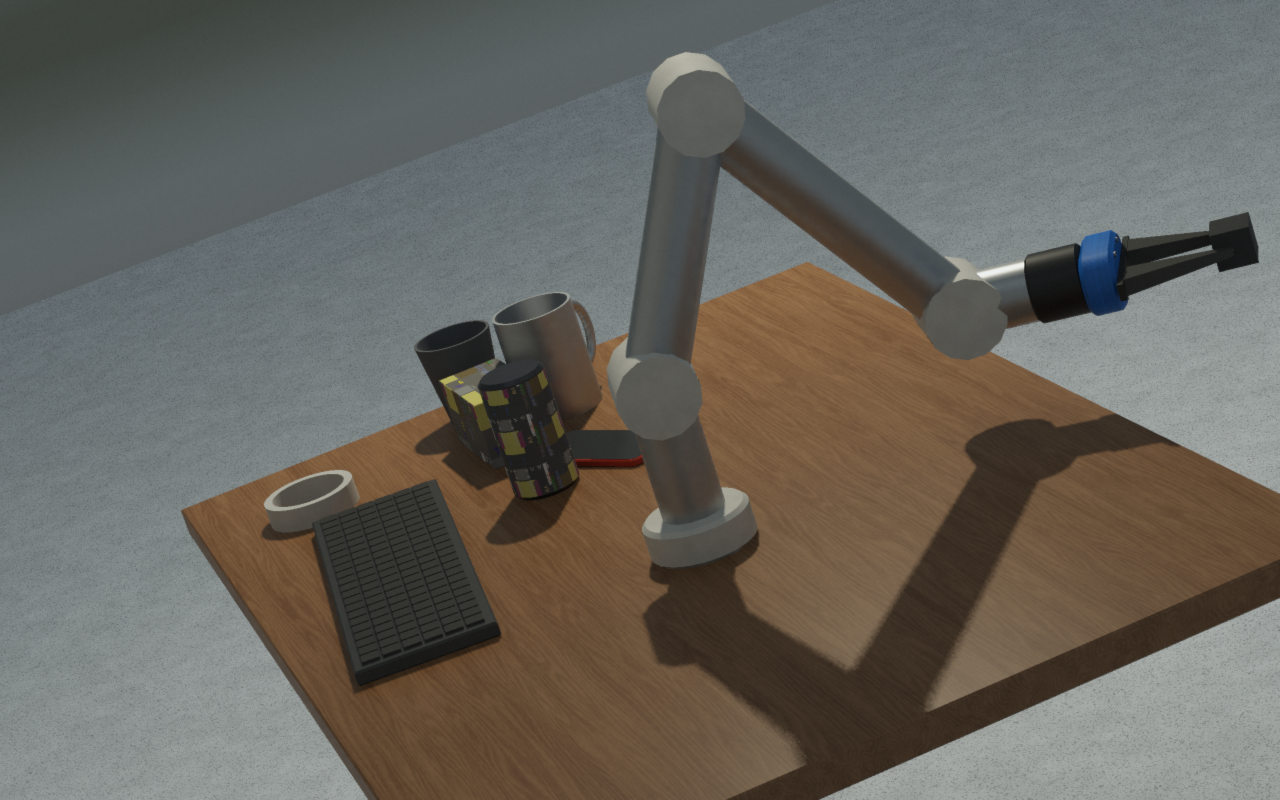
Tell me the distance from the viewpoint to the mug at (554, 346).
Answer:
10.4 feet
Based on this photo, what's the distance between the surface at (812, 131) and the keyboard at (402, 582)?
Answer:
13.4 feet
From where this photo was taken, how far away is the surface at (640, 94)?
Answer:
25.1 feet
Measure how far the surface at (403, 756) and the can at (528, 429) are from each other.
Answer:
1.7 feet
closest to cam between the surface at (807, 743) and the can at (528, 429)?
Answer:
the surface at (807, 743)
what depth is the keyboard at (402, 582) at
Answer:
9.3 feet
